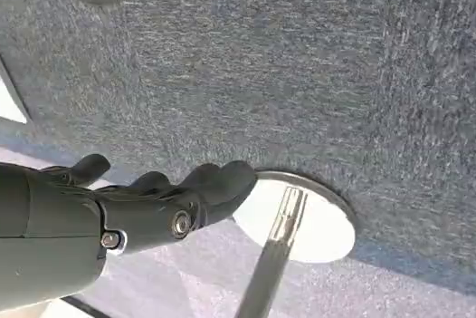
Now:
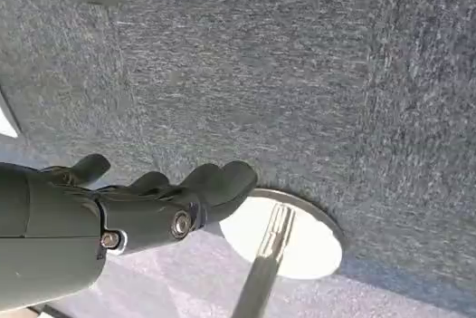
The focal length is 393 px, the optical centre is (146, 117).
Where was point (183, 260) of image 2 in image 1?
[193, 245]
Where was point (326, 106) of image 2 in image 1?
[339, 85]
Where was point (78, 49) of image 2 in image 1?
[85, 31]
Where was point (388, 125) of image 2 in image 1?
[404, 103]
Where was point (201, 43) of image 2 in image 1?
[210, 22]
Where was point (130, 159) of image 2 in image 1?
[140, 143]
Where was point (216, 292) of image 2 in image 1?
[227, 276]
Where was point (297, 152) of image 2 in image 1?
[309, 133]
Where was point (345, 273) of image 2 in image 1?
[358, 256]
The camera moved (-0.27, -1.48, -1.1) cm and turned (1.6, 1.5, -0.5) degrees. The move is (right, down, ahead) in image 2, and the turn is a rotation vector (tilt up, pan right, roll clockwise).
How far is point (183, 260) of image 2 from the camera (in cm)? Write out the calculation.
In image 1: (193, 245)
Lens distortion: small
Without the rotation = (193, 245) rotated by (-1.6, -1.5, 0.5) degrees = (182, 257)
Disparity in y = 257 - 260 = -3 px, too small to triangulate
Depth ≈ 138.2 cm
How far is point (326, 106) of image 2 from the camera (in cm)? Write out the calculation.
In image 1: (339, 85)
Lens distortion: small
Without the rotation = (339, 85) rotated by (-1.6, -1.5, 0.5) degrees = (326, 98)
Disparity in y = 98 - 106 = -8 px, too small to triangulate
Depth ≈ 72.8 cm
